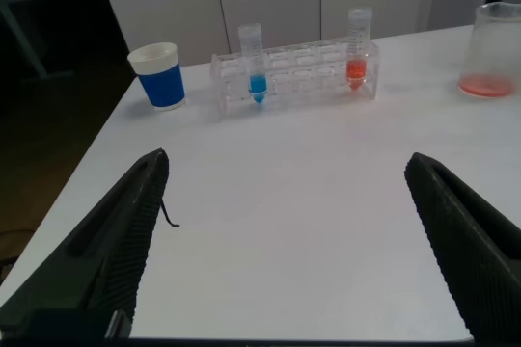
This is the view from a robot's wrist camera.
In reality, the blue-and-white paper cup is 6.3 cm wide.
Looking through the camera, the blue-and-white paper cup is about 46.7 cm away.
Based on the photo, the length of the blue-and-white paper cup is estimated at 10.7 cm.
